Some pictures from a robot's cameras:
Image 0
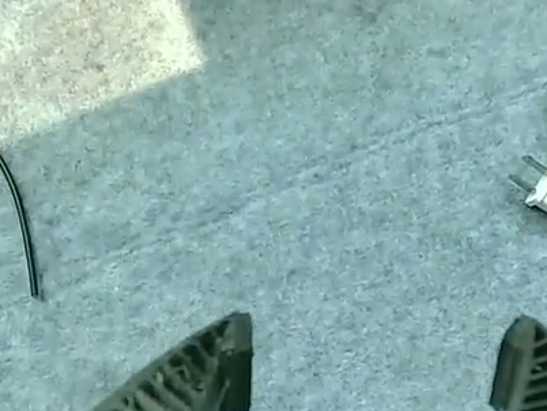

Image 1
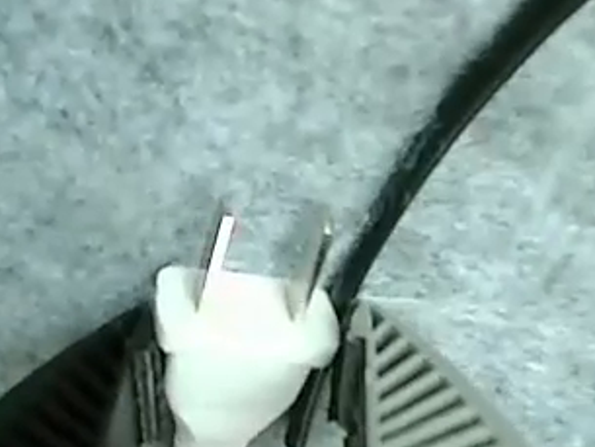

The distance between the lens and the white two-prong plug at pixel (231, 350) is 11 centimeters.
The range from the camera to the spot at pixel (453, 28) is 10 centimeters.
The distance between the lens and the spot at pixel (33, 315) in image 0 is 32 centimeters.
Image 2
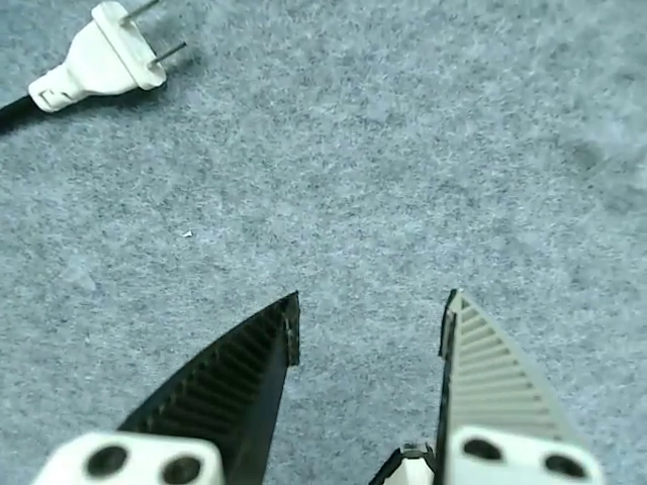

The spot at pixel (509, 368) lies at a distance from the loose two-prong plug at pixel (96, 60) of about 13 centimeters.
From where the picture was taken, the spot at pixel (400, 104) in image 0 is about 33 centimeters away.
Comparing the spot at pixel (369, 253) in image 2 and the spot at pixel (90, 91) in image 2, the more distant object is the spot at pixel (369, 253) in image 2.
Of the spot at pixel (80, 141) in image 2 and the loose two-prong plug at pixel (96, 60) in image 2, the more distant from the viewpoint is the spot at pixel (80, 141) in image 2.
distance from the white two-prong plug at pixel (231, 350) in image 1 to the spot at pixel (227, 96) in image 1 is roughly 3 centimeters
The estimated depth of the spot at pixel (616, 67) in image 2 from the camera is 14 centimeters.
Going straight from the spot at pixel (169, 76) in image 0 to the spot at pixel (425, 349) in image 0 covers 20 centimeters.
